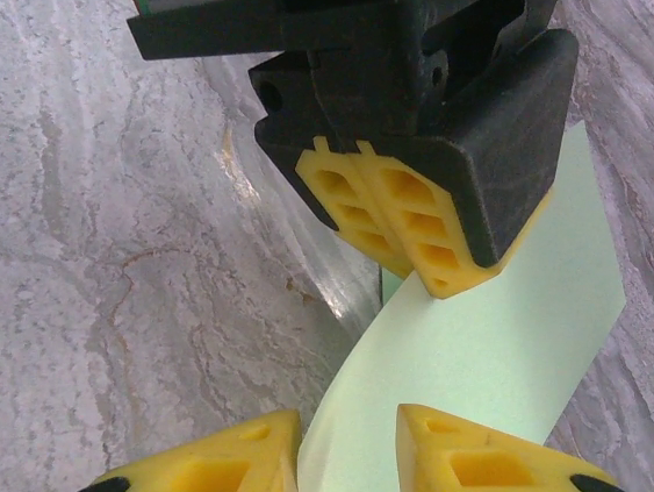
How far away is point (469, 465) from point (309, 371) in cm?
8.2

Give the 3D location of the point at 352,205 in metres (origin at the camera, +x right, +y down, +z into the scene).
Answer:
(0.006, -0.009, 0.106)

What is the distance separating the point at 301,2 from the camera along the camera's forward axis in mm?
70

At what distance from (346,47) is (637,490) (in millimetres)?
211

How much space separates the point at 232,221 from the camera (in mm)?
160

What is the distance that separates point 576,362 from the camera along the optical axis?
18.7 centimetres

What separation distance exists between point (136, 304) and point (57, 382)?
2.8 cm

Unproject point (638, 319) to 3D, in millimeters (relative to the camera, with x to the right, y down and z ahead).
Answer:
(162, 38, 227)

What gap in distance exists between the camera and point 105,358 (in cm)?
12.5

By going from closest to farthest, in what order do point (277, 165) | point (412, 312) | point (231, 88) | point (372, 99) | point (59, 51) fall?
point (372, 99), point (277, 165), point (412, 312), point (59, 51), point (231, 88)

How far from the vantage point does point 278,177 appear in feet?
0.578

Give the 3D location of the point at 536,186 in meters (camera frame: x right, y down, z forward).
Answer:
(0.046, -0.013, 0.099)

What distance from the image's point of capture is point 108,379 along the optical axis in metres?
0.123

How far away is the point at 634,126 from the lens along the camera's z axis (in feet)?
1.081

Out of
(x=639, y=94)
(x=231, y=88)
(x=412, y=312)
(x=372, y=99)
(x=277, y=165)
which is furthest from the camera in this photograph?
(x=639, y=94)

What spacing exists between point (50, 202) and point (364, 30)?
0.116 meters

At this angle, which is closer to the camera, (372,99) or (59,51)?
(372,99)

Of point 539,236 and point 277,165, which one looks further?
point 539,236

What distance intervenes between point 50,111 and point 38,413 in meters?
0.095

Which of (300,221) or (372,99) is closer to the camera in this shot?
(372,99)

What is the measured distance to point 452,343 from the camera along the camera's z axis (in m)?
0.143

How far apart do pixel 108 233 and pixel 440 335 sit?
10.7 centimetres

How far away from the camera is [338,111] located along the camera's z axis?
0.253 feet
